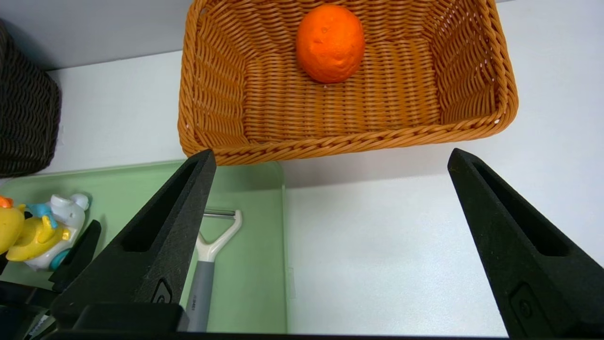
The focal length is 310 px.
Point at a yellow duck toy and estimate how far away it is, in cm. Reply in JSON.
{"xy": [30, 236], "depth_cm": 31.2}
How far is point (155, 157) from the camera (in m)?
0.39
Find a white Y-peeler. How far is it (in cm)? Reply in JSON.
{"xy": [200, 295], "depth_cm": 30.7}
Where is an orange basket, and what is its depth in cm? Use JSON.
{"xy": [428, 93], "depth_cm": 33.6}
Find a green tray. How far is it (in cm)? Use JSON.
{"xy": [248, 308], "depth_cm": 31.6}
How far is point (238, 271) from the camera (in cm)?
32.8
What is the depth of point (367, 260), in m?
0.31
